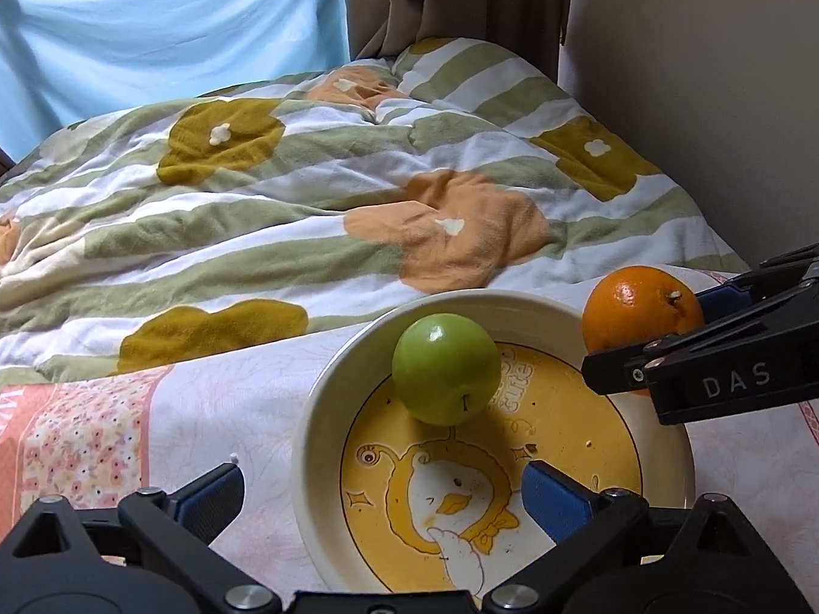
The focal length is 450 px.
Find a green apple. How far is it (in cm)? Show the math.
Location: (444, 358)
Edges: (419, 320), (472, 415)
Apparent span = √((472 - 419)² + (415 - 320)²) = 109 px
True span ≈ 5.3 cm
Distance from the camera = focal length × true span / apparent span = 450 × 5.3 / 109 = 21.9 cm
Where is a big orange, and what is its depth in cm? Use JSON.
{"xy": [638, 304], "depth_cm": 16.4}
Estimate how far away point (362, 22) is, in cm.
90.8
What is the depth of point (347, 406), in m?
0.232
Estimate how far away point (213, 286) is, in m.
0.556
